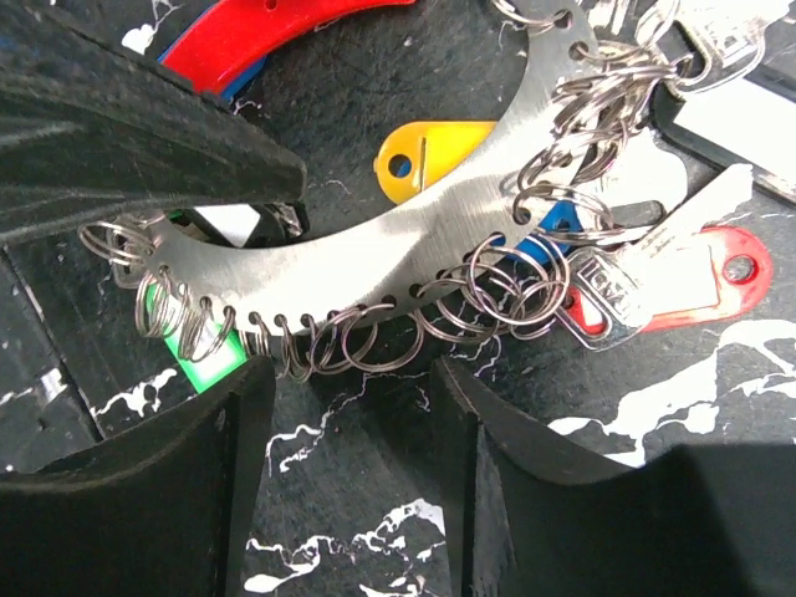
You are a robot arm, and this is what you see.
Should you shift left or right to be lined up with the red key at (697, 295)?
From what I can see, right.
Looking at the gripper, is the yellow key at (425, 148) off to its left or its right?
Right.
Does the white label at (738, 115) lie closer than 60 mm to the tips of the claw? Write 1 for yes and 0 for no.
0
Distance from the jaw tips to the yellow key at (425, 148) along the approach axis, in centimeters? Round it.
About 3 cm.
